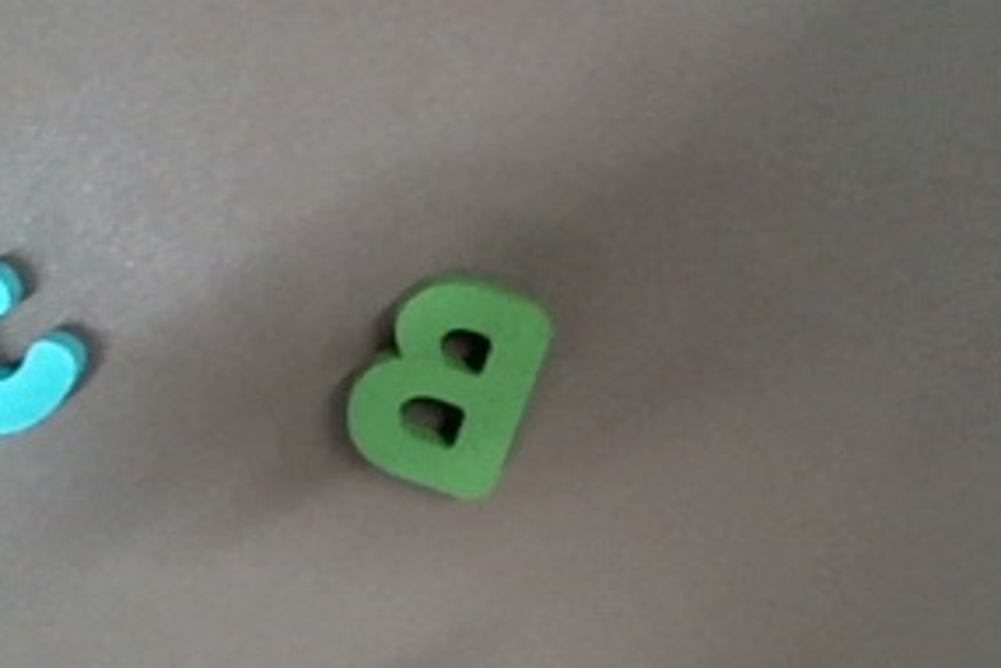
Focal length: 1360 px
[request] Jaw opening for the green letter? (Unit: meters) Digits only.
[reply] 0.023
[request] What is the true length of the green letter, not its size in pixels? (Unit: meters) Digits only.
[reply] 0.032
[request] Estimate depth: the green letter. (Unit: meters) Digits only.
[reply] 0.210
